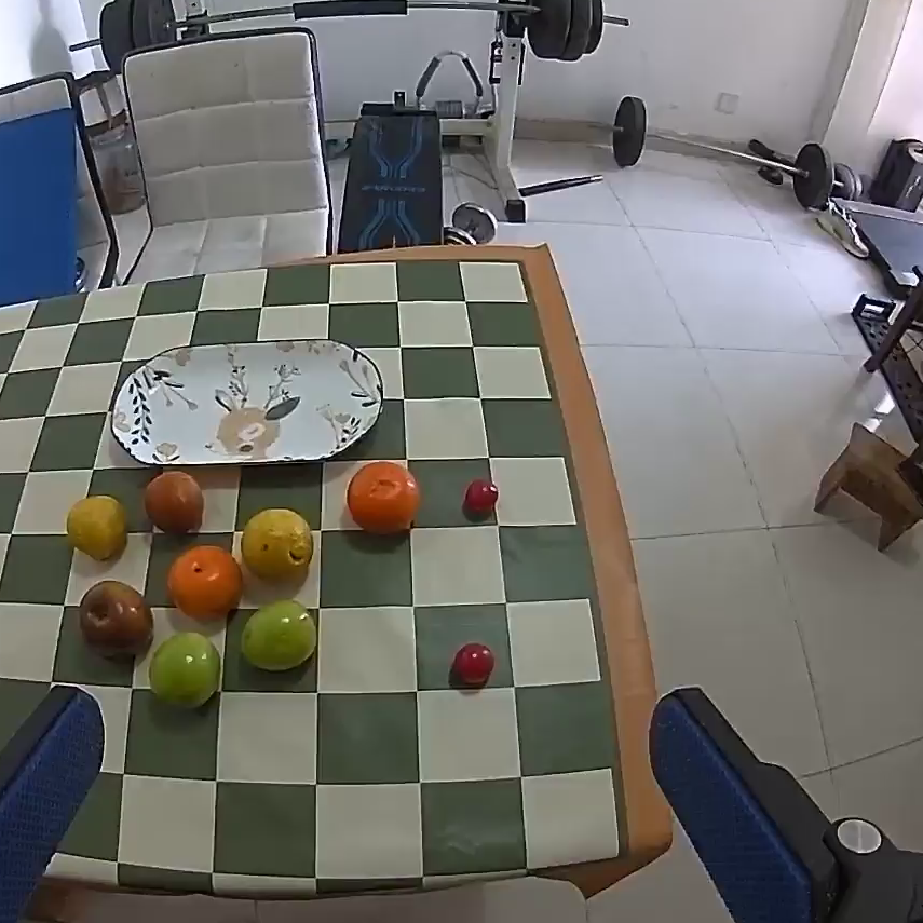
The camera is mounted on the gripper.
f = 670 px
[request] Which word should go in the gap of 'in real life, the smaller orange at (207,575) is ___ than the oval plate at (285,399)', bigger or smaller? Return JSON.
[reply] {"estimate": "smaller"}
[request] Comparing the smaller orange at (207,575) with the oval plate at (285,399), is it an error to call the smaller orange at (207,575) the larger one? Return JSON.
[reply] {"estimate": "yes"}
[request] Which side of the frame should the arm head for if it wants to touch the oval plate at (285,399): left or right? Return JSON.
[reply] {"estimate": "left"}
